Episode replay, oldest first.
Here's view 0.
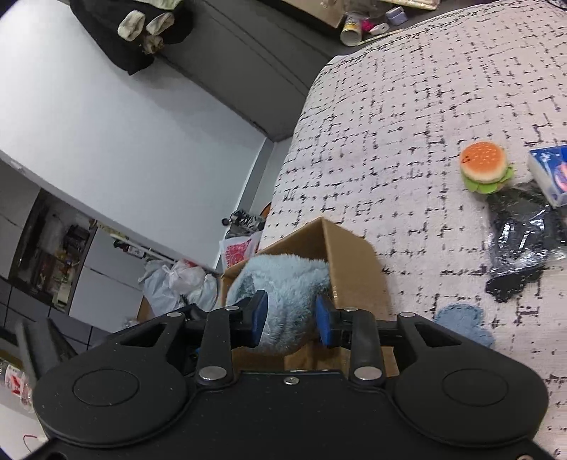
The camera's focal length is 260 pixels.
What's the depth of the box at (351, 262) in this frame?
8in

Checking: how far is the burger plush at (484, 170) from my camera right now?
7in

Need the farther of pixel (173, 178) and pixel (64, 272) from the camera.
pixel (64, 272)

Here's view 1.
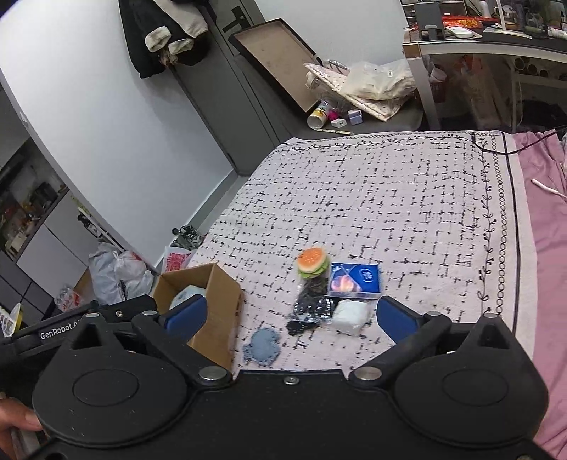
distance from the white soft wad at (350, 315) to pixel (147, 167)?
56in

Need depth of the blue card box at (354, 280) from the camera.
14in

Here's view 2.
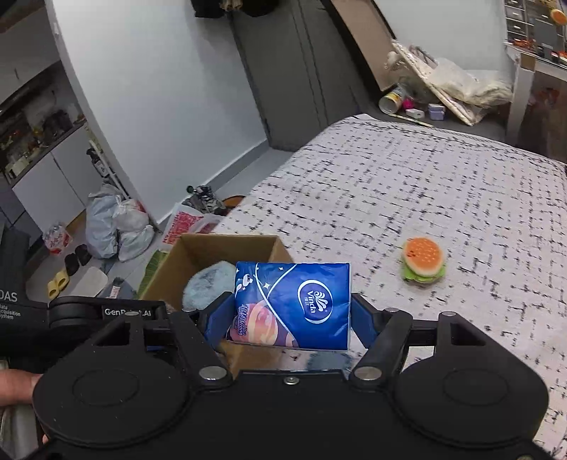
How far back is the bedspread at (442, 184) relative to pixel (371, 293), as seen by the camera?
4in

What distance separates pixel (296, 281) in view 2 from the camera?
5in

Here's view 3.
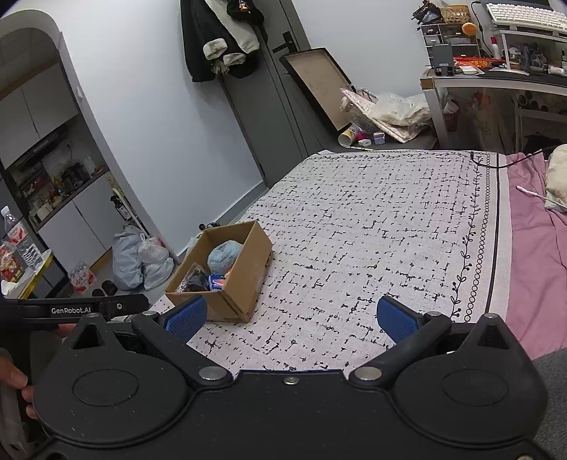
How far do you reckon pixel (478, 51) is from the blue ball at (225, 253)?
42in

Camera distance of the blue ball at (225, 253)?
21in

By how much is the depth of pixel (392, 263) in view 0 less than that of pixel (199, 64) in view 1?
38in

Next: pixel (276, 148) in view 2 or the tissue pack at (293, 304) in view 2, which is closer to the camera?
the tissue pack at (293, 304) in view 2

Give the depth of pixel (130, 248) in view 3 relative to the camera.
58in

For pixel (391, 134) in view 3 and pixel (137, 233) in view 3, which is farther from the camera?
pixel (137, 233) in view 3

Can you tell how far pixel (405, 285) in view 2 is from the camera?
11in

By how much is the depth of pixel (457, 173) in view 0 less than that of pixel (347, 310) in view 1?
4in

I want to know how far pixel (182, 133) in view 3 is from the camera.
58in

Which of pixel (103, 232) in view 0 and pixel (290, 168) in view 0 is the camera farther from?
pixel (103, 232) in view 0

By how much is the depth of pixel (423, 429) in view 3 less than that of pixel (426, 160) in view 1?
18in

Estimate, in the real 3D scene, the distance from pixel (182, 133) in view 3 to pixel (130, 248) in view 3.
32in

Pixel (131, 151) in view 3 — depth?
49in

